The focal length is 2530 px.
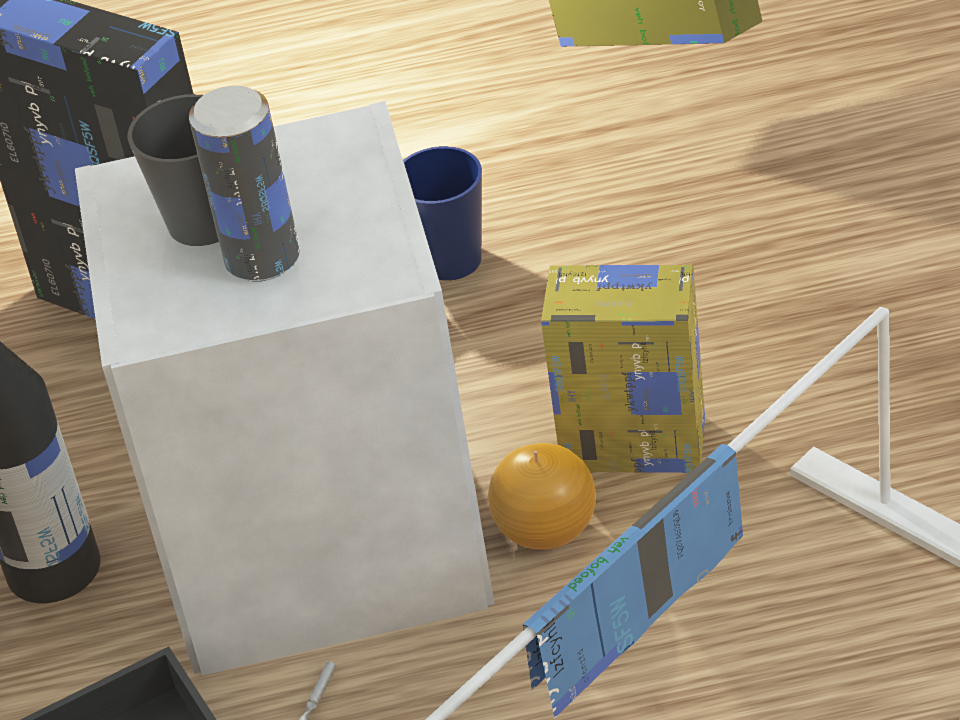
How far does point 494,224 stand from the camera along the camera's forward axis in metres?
2.248

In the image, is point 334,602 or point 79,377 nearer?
point 334,602

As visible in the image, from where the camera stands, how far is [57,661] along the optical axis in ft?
6.331

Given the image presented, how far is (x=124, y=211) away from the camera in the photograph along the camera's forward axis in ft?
5.927

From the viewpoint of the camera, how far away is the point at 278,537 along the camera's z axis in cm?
182.2

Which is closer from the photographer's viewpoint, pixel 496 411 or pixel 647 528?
pixel 647 528

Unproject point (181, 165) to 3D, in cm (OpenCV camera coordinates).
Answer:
(-20.1, -13.1, 170.6)

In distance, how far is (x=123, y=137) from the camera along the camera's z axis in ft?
6.610

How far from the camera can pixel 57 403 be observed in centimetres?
214.2

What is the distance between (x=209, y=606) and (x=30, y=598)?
194 mm

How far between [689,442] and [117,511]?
18.29 inches

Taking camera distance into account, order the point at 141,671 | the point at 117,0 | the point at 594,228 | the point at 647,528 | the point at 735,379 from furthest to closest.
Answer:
the point at 117,0 > the point at 594,228 > the point at 735,379 > the point at 141,671 > the point at 647,528

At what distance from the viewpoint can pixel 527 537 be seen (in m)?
1.918

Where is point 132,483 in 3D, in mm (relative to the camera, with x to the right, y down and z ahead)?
(-283, 101, 2061)

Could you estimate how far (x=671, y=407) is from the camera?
6.394 ft

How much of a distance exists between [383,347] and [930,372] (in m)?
0.541

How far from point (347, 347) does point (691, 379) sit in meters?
0.328

